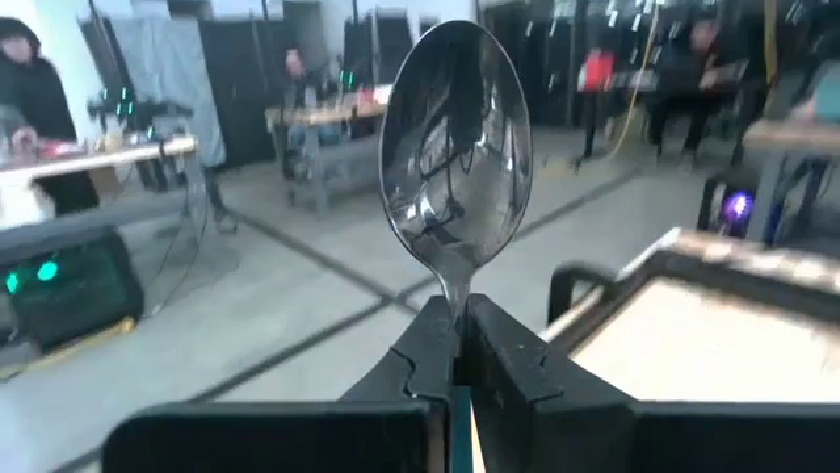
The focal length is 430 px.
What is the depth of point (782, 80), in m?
3.235
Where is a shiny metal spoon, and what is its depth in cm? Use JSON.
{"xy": [456, 159], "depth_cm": 10.8}
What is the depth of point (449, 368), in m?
0.068
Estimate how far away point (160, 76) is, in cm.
392.1
